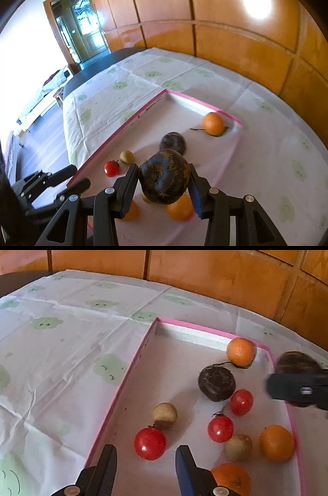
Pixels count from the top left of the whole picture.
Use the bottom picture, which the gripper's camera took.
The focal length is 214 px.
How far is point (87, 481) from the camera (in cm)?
8.3
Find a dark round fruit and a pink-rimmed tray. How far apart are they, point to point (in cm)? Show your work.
Dark round fruit: at (216, 383), depth ≈ 22.6 cm
Pink-rimmed tray: at (121, 393), depth ≈ 20.9 cm
Gap in the image plane ≈ 10.3 cm
Depth gap = 22.6 - 20.9 = 1.7 cm
Straight-line distance = sqrt(gap in the image plane^2 + depth gap^2) = sqrt(10.3^2 + 1.7^2) = 10.4 cm
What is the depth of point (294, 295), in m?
0.401
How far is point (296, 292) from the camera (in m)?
0.394
